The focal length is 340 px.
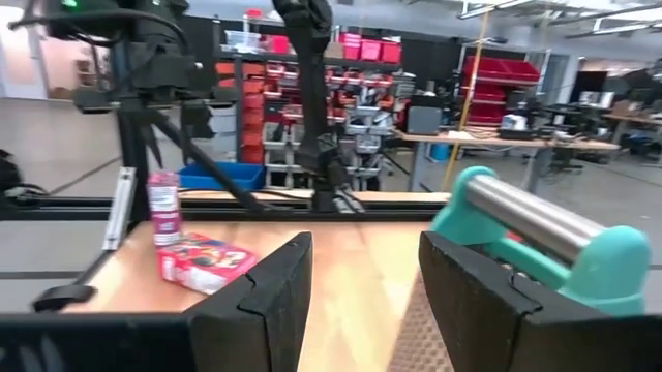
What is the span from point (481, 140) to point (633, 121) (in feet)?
14.25

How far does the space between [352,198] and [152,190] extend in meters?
0.39

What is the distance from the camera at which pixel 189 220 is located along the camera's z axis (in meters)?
0.66

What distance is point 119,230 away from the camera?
1.840 feet

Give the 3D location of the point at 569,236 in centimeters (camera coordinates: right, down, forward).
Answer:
(11.1, 2.2, 15.5)

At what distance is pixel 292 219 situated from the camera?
698 mm

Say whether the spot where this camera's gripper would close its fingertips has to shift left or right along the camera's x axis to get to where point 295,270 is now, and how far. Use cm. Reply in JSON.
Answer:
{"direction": "left", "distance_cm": 1.9}

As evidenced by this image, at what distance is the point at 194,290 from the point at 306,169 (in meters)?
0.31

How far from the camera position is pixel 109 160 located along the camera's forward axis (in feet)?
11.10

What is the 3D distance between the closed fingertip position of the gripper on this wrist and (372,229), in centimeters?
58.8

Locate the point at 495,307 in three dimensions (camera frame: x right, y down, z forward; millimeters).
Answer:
(32, 23, 64)

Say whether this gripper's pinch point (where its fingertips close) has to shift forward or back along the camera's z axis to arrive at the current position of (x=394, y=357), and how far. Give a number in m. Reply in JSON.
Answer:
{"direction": "forward", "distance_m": 0.157}

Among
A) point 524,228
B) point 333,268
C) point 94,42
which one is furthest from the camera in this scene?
point 333,268

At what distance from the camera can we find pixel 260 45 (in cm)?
246.9

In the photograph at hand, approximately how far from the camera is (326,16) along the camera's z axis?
563 mm

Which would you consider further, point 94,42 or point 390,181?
point 390,181

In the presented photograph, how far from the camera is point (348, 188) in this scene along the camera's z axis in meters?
0.73

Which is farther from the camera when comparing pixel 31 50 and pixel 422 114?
pixel 31 50

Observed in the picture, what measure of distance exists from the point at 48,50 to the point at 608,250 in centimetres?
622.5

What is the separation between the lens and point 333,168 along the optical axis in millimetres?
675

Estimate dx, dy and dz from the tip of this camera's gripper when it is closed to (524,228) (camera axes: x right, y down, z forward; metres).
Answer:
(0.094, 0.004, 0.072)

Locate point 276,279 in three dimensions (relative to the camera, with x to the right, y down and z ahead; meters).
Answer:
(-0.012, 0.020, 0.072)

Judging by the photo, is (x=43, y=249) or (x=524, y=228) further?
(x=43, y=249)

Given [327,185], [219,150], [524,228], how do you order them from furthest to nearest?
1. [219,150]
2. [327,185]
3. [524,228]

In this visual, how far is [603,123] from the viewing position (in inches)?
97.57

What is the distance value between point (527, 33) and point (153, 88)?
5.57 m

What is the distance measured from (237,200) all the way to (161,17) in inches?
14.50
